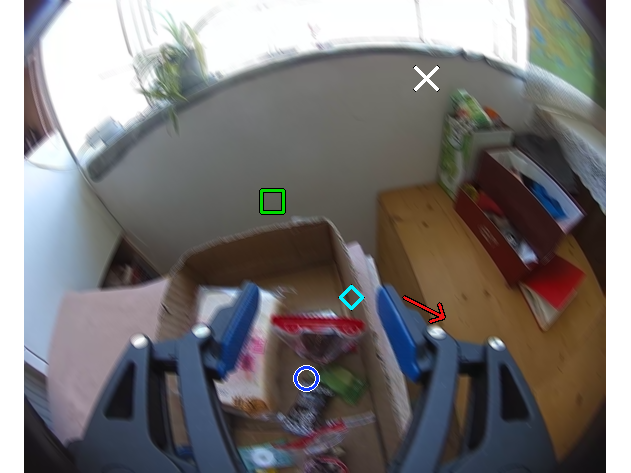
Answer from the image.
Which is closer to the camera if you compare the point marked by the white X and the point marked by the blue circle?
The point marked by the blue circle

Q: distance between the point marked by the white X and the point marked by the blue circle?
25.2 in

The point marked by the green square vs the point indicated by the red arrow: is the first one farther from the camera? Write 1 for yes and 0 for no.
1

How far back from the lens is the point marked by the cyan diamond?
6.8 in

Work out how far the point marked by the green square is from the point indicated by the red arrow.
21.3 in

